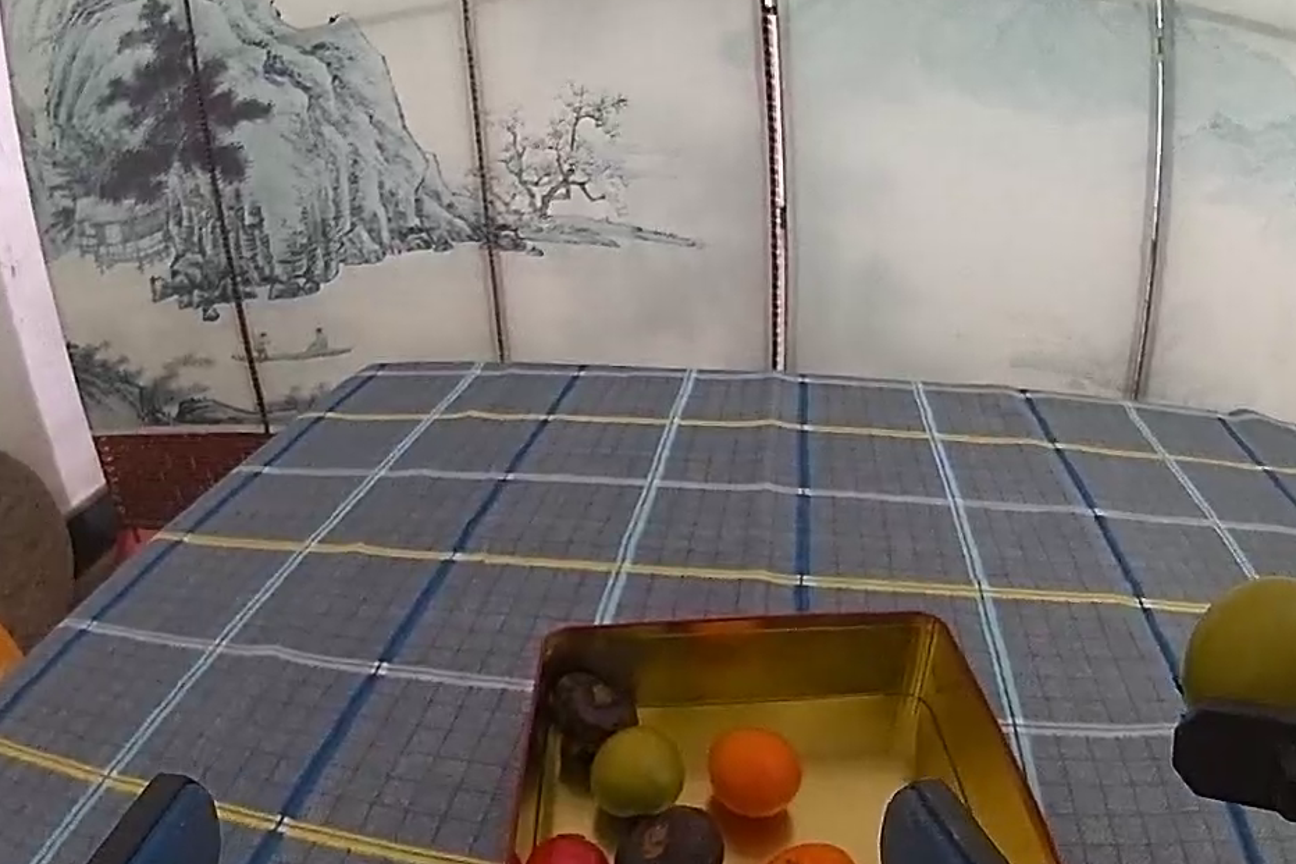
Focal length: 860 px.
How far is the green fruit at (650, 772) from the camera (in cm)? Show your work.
Physical size ≈ 3.6 cm
Edge pixels: (590, 772), (684, 772)
Size in pixels = 684 − 590 = 94 px
Distance from the camera = focal length × physical size ÷ size in pixels = 860 × 3.6 ÷ 94 = 32.9 cm
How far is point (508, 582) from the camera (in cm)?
49.2
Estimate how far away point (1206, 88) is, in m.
0.69
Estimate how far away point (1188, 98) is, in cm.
71.2
